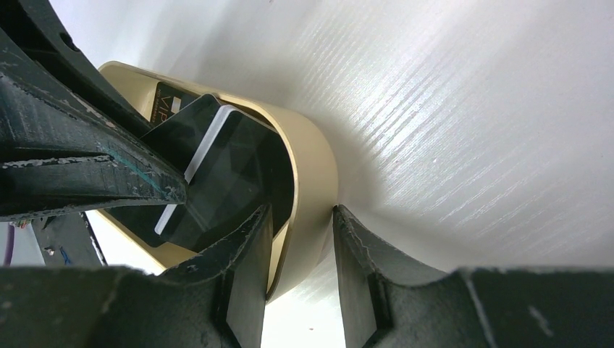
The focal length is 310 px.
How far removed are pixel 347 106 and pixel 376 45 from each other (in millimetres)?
30

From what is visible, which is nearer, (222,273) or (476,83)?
(222,273)

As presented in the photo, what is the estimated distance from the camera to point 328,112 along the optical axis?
0.524ft

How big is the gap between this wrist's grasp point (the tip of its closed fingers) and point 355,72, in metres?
0.071

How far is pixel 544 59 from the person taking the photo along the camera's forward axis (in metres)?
0.111

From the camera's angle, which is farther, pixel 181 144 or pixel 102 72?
pixel 102 72

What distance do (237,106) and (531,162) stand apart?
4.74 inches

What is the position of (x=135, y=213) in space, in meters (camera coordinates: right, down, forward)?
(-0.096, 0.022, 0.176)

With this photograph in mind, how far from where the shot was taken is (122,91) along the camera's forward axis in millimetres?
223

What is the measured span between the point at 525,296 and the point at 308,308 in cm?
15.4

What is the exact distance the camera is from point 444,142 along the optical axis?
130 mm

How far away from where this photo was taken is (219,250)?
9.0 cm

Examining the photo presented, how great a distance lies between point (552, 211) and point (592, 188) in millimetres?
13

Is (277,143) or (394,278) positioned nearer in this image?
(394,278)

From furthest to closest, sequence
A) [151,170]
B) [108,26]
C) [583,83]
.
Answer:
1. [108,26]
2. [151,170]
3. [583,83]

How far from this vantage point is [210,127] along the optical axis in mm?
143

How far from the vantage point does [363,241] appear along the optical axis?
0.316 ft

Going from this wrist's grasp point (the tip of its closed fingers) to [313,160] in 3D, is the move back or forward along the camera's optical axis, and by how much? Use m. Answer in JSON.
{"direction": "back", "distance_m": 0.018}

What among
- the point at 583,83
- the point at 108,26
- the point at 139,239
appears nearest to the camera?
the point at 583,83

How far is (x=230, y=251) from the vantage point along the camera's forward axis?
88 millimetres

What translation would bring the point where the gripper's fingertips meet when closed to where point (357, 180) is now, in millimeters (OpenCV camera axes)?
(27, -14, 3)

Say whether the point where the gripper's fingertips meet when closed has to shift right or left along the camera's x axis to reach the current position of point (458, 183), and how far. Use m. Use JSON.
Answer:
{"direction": "right", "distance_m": 0.064}

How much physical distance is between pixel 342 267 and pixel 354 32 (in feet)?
0.358

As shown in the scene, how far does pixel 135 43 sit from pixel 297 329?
0.250 meters

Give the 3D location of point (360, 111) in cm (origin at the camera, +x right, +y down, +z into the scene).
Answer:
(2.7, -3.1, 15.0)

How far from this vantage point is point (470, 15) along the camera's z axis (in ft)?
0.402

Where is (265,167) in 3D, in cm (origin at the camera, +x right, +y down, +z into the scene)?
(-1.8, -0.3, 14.3)
